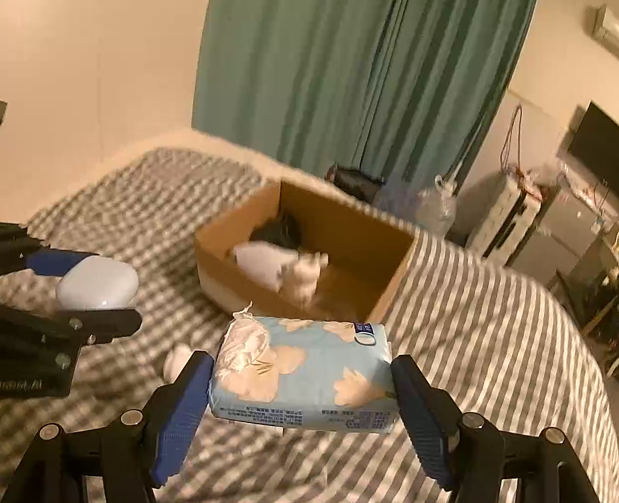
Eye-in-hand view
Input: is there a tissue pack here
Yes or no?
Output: Yes
